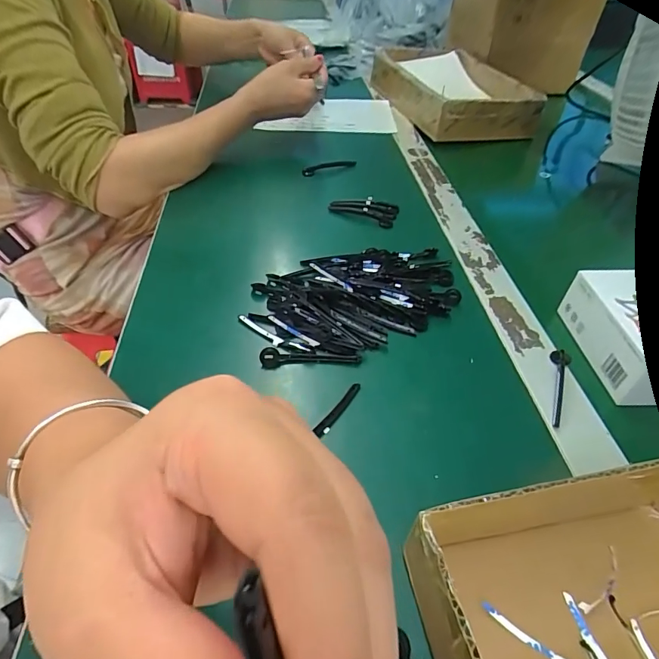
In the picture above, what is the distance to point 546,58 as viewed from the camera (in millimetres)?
768

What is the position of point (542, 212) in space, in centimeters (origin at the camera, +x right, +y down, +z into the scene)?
(36.7, -20.2, 74.1)

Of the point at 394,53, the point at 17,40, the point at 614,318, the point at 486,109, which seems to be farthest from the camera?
the point at 394,53

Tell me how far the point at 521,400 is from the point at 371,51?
0.84 m

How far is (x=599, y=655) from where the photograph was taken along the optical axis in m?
0.19

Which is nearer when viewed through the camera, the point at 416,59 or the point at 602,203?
the point at 602,203

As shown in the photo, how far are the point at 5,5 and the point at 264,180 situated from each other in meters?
0.28

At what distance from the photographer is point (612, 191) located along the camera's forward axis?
630 mm

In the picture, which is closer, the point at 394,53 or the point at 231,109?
the point at 231,109

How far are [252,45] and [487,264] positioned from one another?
1.796 feet

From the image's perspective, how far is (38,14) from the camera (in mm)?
406

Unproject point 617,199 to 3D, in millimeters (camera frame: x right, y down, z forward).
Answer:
(423, -192, 631)

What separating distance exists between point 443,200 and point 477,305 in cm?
18.2

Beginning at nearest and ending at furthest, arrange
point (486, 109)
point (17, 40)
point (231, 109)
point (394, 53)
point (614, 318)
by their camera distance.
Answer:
point (614, 318) < point (17, 40) < point (231, 109) < point (486, 109) < point (394, 53)

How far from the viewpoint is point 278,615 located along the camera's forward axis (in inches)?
2.57

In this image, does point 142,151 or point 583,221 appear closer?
point 142,151

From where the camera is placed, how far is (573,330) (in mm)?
357

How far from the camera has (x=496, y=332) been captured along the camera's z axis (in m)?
0.35

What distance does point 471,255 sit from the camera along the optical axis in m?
0.42

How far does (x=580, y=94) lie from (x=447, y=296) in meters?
0.78

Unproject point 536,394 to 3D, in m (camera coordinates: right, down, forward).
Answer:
(0.148, 0.047, 0.307)

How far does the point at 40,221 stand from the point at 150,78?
2.19 meters

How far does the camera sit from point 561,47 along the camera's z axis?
29.76 inches
